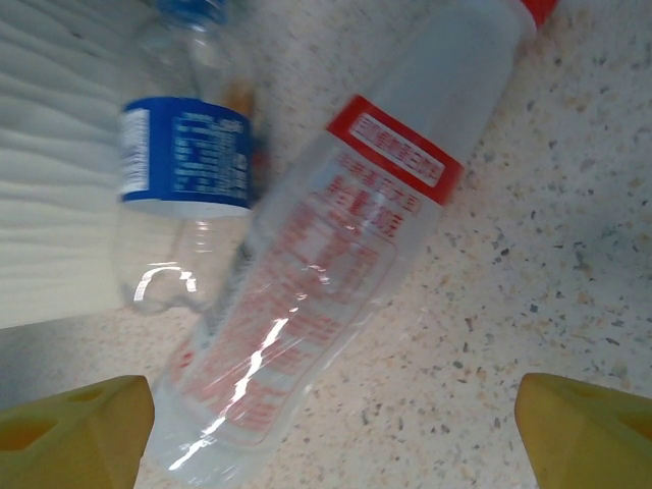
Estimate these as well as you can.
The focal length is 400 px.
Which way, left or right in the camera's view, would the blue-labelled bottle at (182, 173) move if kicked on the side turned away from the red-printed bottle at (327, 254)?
right
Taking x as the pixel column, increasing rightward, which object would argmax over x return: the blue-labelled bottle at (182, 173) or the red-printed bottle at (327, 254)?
the red-printed bottle
